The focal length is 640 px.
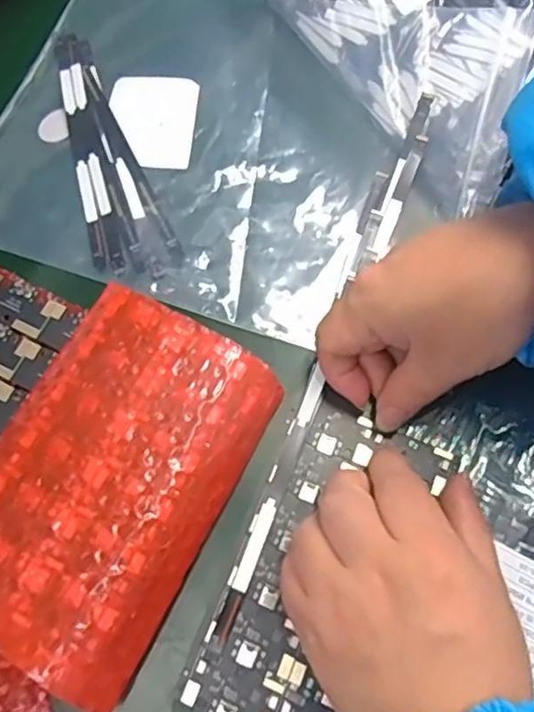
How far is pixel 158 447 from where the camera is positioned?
0.265m

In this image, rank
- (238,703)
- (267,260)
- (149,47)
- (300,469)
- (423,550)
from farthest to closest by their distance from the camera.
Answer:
(149,47)
(267,260)
(300,469)
(238,703)
(423,550)

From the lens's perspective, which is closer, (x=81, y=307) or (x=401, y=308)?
(x=401, y=308)

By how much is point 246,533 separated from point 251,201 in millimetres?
166

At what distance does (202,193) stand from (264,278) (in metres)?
0.059

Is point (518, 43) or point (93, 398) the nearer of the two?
point (93, 398)

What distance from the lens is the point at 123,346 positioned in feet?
0.933

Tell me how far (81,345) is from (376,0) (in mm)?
251

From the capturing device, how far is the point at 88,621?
240 millimetres

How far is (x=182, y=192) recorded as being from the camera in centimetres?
33.5

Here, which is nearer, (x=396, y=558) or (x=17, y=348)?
(x=396, y=558)

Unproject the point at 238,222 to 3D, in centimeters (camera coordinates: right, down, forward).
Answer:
(-1.5, -7.0, 33.1)

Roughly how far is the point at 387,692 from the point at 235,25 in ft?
1.121

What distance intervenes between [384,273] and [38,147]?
0.215 m

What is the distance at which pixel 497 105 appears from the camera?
0.322 metres

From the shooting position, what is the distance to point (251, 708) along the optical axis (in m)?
0.262

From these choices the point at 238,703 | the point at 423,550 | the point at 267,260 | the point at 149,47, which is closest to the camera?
the point at 423,550

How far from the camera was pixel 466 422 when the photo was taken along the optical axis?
0.978 feet

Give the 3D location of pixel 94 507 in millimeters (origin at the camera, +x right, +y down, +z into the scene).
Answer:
(-68, 59, 257)

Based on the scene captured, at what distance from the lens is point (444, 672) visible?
0.725ft

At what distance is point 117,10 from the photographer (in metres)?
0.379

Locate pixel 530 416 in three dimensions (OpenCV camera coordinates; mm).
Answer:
(119, 27, 297)

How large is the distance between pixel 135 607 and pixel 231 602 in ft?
0.139
